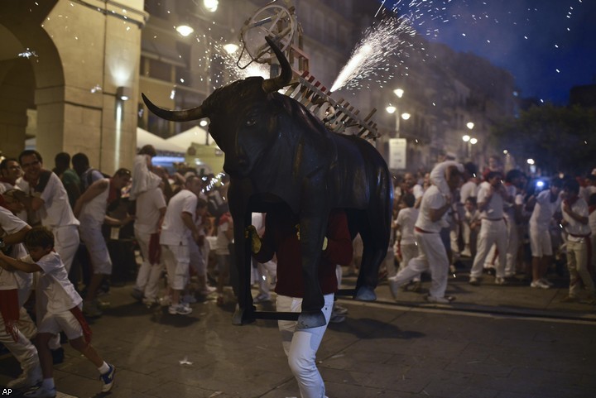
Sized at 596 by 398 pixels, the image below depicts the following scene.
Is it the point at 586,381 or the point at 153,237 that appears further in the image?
the point at 153,237

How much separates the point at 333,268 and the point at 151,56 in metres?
25.4

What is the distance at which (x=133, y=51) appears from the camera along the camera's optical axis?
12555 mm

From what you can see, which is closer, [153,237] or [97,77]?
[153,237]

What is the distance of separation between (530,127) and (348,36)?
1634 centimetres

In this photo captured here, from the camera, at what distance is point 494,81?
25.4 metres

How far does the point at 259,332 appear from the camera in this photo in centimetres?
645

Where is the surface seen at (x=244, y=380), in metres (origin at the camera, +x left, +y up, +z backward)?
(0.50, -1.71, -4.83)

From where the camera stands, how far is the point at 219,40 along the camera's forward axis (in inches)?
394

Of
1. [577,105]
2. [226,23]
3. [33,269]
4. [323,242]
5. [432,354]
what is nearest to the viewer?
[323,242]

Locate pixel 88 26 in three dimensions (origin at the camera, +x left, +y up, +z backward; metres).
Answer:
(4.65, 3.83, -11.43)

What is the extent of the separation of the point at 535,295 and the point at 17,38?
11.4 m

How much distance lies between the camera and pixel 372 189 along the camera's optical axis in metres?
3.24

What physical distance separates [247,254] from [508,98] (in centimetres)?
4538

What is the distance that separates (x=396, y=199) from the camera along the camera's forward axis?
477 inches

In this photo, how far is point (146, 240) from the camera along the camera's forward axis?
7.77 m

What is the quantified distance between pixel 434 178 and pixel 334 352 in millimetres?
3616

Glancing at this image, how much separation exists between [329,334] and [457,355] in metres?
1.57

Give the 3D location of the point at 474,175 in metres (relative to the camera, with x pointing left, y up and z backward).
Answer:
(-4.11, 0.54, -11.94)

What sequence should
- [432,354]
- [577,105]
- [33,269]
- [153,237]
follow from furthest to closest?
[577,105], [153,237], [432,354], [33,269]

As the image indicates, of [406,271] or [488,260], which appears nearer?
[406,271]

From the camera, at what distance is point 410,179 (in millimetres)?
14594

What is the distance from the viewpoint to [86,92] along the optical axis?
11.6 meters
